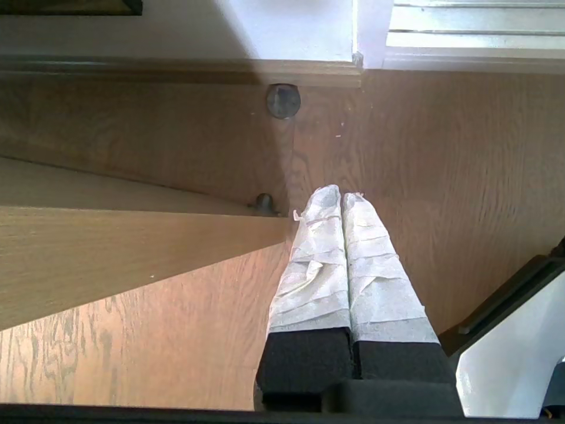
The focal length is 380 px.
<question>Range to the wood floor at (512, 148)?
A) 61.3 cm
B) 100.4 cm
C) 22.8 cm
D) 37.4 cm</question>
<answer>A</answer>
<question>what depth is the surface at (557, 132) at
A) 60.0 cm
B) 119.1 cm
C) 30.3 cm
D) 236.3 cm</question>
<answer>A</answer>
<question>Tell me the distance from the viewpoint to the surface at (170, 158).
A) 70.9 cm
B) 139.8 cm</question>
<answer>A</answer>
